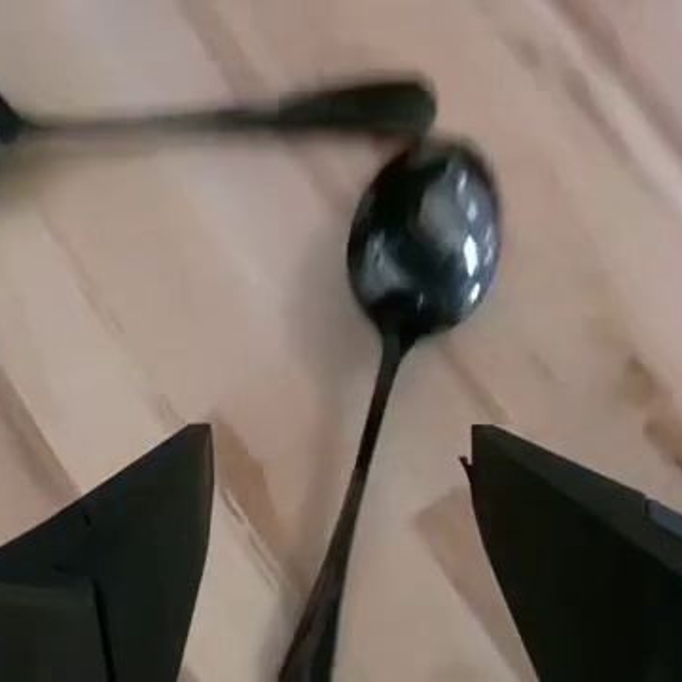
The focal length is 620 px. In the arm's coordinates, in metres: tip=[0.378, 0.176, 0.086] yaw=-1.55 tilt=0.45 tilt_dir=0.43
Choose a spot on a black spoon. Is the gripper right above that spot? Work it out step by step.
Black spoon: pixel (423, 249)
Spot straight below the gripper: (376, 411)
Error right in the picture ≈ 0.014 m
Error up in the picture ≈ 0.048 m
Picture right, in the arm's axes = (cos(yaw), sin(yaw)) = (cos(-1.55), sin(-1.55)) = (0.021, -1.000)
Picture up, in the arm's axes = (-sin(yaw), cos(yaw)) = (1.000, 0.021)
Move = error right × picture right + error up × picture up = 0.014 × (0.021, -1.000) + 0.048 × (1.000, 0.021) = (0.048, -0.013) m
New position = tip + move = (0.378, 0.176) + (0.048, -0.013) = (0.426, 0.163) m
Distance to move = √(0.048² + (-0.013)²) = 0.050 m
Lined up (within 0.02 m)? 0.050 ≥ 0.02, so no
